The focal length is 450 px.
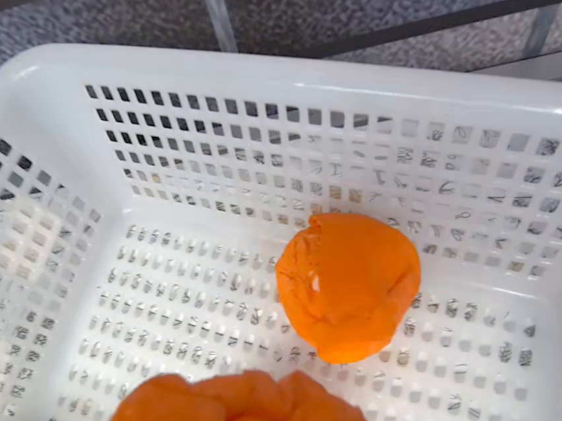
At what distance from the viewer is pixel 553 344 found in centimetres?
23.7

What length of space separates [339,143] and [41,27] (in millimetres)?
208

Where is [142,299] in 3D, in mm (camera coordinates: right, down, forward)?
(-90, 54, 276)

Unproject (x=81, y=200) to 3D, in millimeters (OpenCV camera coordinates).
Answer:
(-130, -5, 282)

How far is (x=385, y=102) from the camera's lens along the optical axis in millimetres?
197

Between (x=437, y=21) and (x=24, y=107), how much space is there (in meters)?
0.255

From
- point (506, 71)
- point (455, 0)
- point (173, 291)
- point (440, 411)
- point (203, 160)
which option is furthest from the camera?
point (506, 71)

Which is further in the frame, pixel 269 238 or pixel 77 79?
pixel 269 238

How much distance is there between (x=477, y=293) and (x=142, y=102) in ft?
0.679

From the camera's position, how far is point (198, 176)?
267 mm

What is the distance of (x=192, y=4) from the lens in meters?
0.290

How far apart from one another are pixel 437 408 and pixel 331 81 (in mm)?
159

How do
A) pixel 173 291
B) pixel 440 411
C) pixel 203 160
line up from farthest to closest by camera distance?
pixel 173 291 > pixel 203 160 > pixel 440 411

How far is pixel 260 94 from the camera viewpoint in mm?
215

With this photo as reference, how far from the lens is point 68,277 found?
0.275 meters

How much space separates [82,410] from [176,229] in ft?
0.402

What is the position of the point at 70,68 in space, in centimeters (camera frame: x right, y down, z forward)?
(-11.3, -6.9, 24.0)

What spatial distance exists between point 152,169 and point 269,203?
7.6cm

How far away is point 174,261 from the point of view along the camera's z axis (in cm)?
28.6

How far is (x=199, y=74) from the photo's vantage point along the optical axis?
0.217m

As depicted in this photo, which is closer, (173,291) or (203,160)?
(203,160)

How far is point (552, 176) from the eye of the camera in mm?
200
